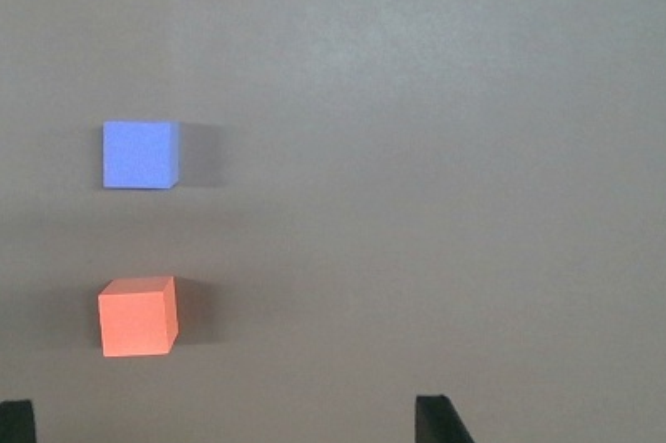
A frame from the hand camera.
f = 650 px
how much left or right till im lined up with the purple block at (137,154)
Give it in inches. 4.1 in left.
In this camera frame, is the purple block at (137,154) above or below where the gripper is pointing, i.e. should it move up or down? Up.
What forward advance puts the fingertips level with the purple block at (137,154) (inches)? 17.0 in.
